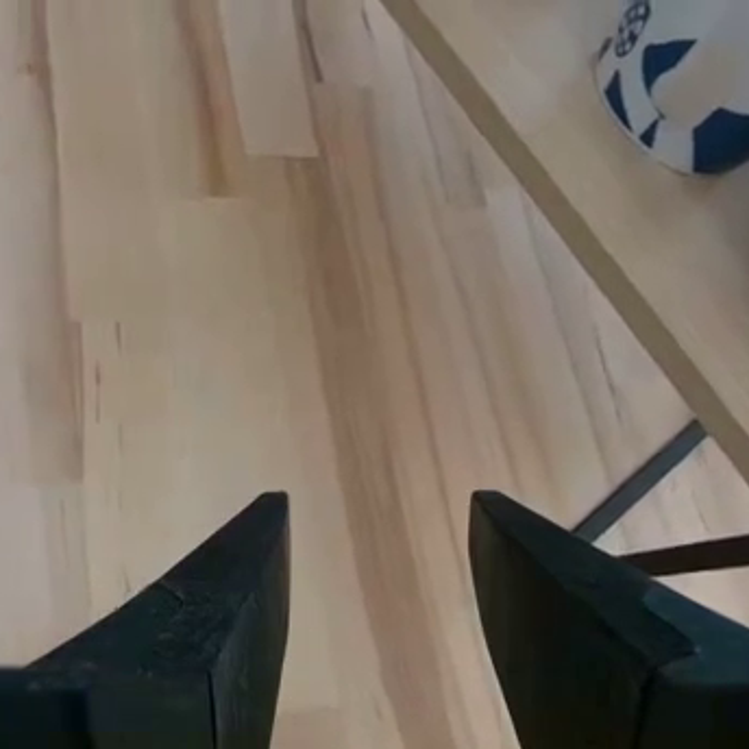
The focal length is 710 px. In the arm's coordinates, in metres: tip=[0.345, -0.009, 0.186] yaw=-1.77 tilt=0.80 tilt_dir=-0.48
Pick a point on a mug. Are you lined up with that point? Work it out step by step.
Mug: pixel (726, 72)
Going straight down, the gripper lands at: (216, 628)
Offset right in the picture ≈ 0.109 m
Offset up in the picture ≈ 0.135 m
Picture right, in the arm's axes = (cos(yaw), sin(yaw)) = (cos(-1.77), sin(-1.77)) = (-0.198, -0.980)
Picture up, in the arm's axes = (-sin(yaw), cos(yaw)) = (0.980, -0.198)
Move = offset right × picture right + offset up × picture up = 0.109 × (-0.198, -0.980) + 0.135 × (0.980, -0.198) = (0.111, -0.134) m
Goal = tip + move = (0.345, -0.009) + (0.111, -0.134) = (0.456, -0.143) m
Distance to move = √(0.111² + (-0.134)²) = 0.174 m
Lined up (within 0.02 m)? 0.174 ≥ 0.02, so no
